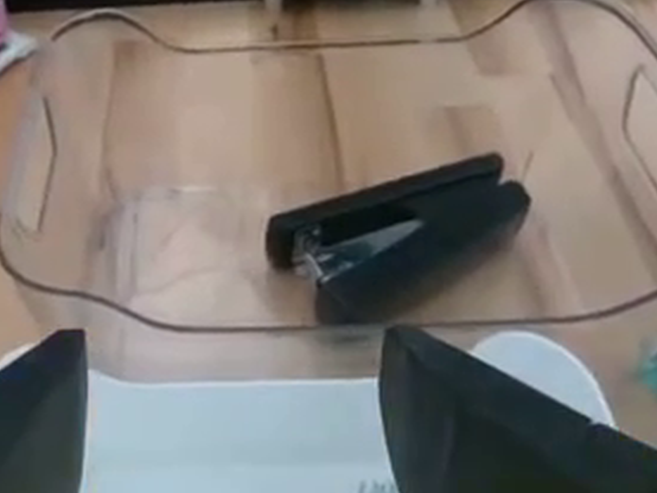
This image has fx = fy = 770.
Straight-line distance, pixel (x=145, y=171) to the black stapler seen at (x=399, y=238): 147 mm.
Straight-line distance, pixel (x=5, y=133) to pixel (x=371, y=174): 215 mm.
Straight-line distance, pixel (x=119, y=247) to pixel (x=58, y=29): 210 mm.
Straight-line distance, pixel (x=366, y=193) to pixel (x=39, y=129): 206 mm.
